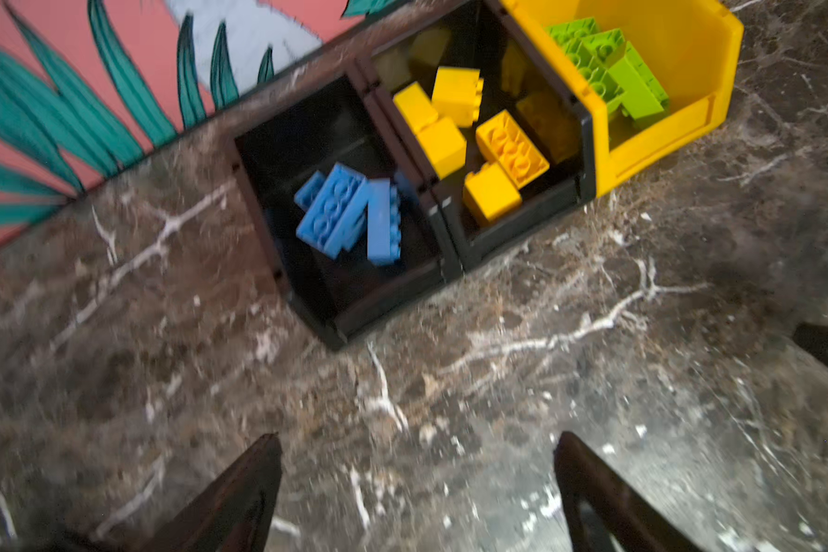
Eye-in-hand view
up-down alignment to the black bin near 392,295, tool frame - 0.036 m down
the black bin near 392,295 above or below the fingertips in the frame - above
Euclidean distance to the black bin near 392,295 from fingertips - 0.151 m
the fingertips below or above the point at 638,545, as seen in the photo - above
